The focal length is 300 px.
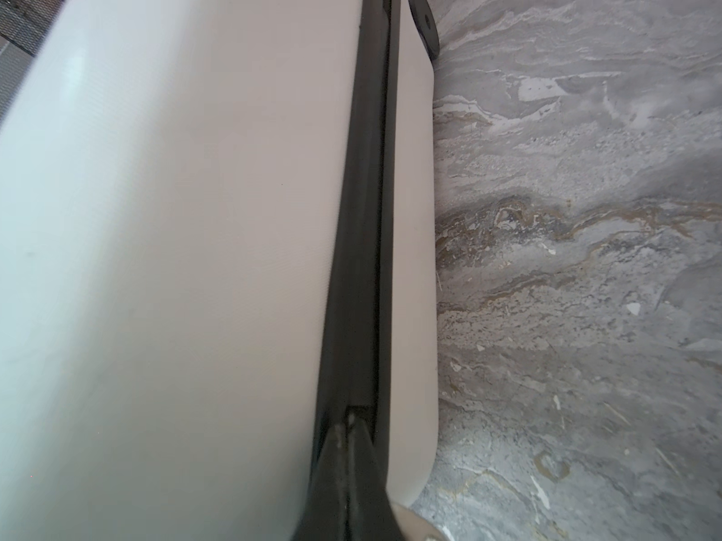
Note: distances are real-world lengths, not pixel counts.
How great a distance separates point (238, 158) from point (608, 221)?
0.204 m

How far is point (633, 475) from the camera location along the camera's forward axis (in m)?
0.145

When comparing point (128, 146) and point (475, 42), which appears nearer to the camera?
point (128, 146)

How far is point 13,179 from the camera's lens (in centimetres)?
5.3

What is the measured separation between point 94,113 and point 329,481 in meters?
0.088

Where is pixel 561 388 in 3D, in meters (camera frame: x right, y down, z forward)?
(0.105, 0.058, 0.169)

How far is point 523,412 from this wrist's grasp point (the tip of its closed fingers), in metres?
0.127

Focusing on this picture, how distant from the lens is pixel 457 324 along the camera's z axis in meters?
0.210

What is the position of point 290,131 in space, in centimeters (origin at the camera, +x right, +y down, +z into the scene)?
(-2.0, -3.7, 8.4)

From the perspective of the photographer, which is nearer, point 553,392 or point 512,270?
point 553,392

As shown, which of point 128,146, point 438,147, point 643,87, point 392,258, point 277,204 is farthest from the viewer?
point 438,147

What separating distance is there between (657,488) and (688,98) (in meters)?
0.189

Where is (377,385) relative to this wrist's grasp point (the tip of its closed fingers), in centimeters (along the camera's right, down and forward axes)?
(1.4, -0.7, 2.4)

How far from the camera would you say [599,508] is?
0.482 feet

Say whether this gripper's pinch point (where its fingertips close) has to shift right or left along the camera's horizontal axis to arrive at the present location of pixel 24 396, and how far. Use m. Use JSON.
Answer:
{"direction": "left", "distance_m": 0.050}

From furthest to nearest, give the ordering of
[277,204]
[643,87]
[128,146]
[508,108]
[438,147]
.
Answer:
[438,147]
[508,108]
[643,87]
[277,204]
[128,146]

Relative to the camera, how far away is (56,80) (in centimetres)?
5.7

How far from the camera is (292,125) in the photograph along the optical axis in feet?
0.278

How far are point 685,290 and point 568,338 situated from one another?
52 millimetres

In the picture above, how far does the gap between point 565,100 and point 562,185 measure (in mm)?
65

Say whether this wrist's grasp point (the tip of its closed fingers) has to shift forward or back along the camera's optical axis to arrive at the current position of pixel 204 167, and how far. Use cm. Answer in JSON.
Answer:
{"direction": "back", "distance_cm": 3.1}

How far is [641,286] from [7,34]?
0.768m

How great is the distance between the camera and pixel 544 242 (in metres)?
0.197

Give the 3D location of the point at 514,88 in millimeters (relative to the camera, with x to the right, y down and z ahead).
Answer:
(121, -136, 247)

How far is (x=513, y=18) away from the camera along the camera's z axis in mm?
272

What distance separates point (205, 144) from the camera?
64 mm

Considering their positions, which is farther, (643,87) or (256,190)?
(643,87)
